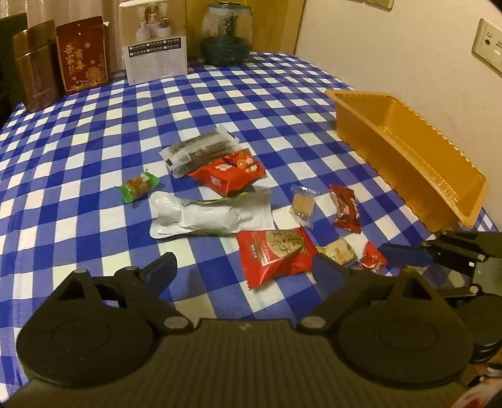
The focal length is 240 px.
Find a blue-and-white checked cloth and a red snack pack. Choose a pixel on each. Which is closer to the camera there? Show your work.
Blue-and-white checked cloth: at (65, 156), depth ≈ 25.1 cm
Red snack pack: at (270, 254), depth ≈ 17.1 cm
Depths: 17.1 < 25.1
Closer: red snack pack
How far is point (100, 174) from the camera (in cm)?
23.9
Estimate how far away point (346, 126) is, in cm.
30.7
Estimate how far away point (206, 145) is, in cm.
25.5
